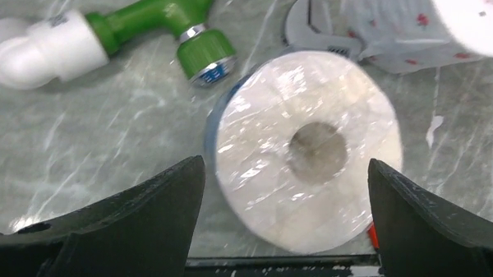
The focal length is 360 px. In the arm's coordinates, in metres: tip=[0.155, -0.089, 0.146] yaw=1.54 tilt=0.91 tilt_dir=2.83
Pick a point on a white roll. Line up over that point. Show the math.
White roll: pixel (309, 123)
Spot straight below the gripper: (263, 155)
Error right in the picture ~ 0.025 m
Error up in the picture ~ 0.017 m
Picture right, in the arm's axes = (cos(yaw), sin(yaw)) = (cos(1.54), sin(1.54)) = (0.031, 1.000)
Picture up, in the arm's axes = (-sin(yaw), cos(yaw)) = (-1.000, 0.031)
Move = error right * picture right + error up * picture up = 0.025 * (0.031, 1.000) + 0.017 * (-1.000, 0.031) = (-0.016, 0.026) m
Target = tip + move = (0.155, -0.089) + (-0.016, 0.026) = (0.139, -0.063) m
Length of the move = sqrt((-0.016)**2 + 0.026**2) = 0.031 m
Lined up before moving (within 0.02 m)? 0.031 >= 0.02, so no
